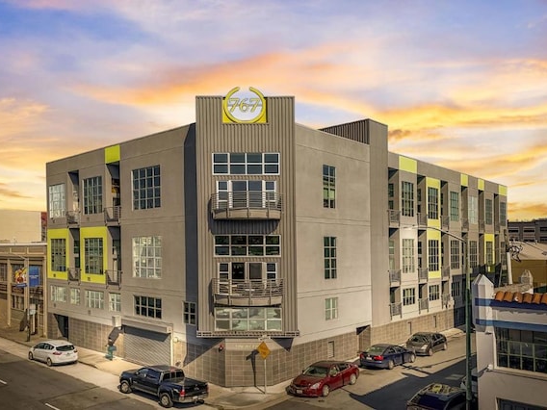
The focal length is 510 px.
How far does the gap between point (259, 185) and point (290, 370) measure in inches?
469

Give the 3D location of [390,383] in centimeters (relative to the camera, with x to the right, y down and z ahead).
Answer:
(737, 1126, 3211)

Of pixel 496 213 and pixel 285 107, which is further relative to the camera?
pixel 496 213

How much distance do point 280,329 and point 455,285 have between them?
27.4 m

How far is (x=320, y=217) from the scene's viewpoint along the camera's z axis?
35517 millimetres

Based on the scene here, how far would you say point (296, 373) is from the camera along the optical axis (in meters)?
32.8

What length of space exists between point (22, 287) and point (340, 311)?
115ft

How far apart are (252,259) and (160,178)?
10.1 m

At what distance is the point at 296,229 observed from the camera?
3314 cm

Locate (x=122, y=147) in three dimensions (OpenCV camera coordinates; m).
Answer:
(-12.05, -4.58, 41.06)

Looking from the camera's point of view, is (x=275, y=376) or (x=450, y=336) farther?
(x=450, y=336)

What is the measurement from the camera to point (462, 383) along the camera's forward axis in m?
26.8

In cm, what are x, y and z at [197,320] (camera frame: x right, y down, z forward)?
(-487, 747, 3302)

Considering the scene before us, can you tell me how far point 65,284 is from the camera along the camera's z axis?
4805cm

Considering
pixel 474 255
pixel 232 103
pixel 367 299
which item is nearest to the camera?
pixel 232 103

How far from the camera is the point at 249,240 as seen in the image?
32777mm

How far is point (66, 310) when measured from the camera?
1872 inches

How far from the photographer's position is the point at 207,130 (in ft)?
108

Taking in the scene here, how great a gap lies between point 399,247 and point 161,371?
23.4 meters

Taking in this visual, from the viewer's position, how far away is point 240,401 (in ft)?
95.3

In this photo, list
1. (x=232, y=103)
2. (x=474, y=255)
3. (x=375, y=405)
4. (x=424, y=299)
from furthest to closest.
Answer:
(x=474, y=255), (x=424, y=299), (x=232, y=103), (x=375, y=405)

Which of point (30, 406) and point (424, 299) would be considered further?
point (424, 299)

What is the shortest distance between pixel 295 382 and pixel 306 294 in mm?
6074
